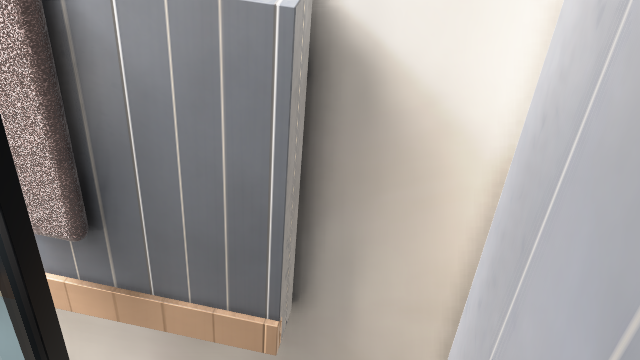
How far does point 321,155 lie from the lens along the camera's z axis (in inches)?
32.16

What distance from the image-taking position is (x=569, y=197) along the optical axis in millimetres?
354

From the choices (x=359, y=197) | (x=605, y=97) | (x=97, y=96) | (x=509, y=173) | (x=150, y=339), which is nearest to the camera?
(x=605, y=97)

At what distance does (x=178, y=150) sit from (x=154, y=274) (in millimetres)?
237

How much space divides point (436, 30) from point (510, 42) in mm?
85

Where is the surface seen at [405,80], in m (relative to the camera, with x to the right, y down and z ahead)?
(0.105, -0.122, 0.728)

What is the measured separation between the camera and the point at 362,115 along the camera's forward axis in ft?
2.52

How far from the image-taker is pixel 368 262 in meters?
0.91

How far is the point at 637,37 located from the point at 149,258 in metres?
0.72

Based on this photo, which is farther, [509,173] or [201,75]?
[201,75]

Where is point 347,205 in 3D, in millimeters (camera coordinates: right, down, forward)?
(40, 37, 858)

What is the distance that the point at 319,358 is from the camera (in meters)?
1.07

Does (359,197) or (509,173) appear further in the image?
(359,197)

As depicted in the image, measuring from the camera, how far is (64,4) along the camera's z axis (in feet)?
2.12

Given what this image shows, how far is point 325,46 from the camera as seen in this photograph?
72.3 centimetres

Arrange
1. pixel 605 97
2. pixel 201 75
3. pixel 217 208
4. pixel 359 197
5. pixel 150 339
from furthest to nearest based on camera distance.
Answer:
pixel 150 339 → pixel 359 197 → pixel 217 208 → pixel 201 75 → pixel 605 97

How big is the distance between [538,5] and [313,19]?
254 millimetres

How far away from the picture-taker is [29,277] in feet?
2.17

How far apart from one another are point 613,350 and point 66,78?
650 millimetres

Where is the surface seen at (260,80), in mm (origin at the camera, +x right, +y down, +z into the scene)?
(-66, -110, 654)

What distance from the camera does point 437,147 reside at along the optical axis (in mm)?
774

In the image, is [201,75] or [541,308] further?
[201,75]

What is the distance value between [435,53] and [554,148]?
1.056 feet
